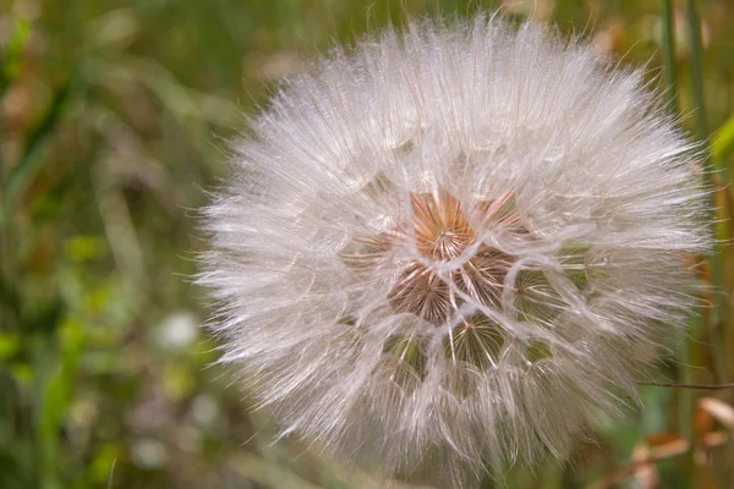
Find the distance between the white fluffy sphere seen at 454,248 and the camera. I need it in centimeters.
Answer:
19.8 centimeters
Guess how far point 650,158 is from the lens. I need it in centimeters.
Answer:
18.8 centimeters
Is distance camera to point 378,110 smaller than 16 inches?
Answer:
yes
